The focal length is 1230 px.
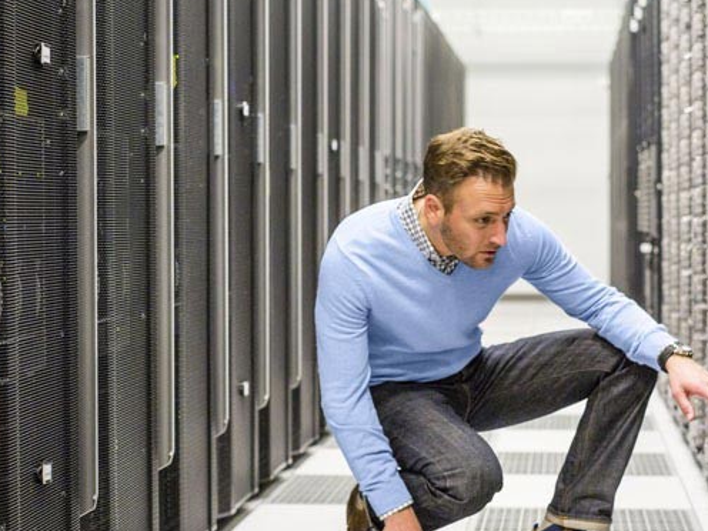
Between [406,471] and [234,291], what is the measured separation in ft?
4.10

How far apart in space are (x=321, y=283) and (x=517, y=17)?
439 inches

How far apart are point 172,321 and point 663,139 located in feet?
11.0

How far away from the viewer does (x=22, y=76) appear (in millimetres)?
2458

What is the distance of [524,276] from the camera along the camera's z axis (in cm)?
325

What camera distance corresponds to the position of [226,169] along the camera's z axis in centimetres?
392

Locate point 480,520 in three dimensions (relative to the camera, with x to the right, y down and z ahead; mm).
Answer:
(403, 815, 3916)

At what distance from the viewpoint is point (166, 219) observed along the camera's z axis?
332 cm

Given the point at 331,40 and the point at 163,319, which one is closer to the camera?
the point at 163,319

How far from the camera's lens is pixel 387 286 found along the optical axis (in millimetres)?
3052

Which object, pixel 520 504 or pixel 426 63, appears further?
pixel 426 63

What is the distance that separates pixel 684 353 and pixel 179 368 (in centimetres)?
140

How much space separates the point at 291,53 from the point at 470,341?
197 cm

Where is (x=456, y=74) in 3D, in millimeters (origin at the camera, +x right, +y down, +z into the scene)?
(1101, -2057, 13282)

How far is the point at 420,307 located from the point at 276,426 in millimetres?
1787

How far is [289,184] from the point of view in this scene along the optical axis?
4.90 m

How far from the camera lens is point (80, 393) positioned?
277 cm

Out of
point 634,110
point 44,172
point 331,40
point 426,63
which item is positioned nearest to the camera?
point 44,172

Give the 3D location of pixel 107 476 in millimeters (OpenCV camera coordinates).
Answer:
(-585, 502, 2979)

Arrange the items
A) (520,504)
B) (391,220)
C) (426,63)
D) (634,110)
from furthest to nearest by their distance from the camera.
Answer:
(426,63)
(634,110)
(520,504)
(391,220)

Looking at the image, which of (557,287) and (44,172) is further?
(557,287)

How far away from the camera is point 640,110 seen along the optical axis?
7792 mm

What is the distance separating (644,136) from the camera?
24.2ft
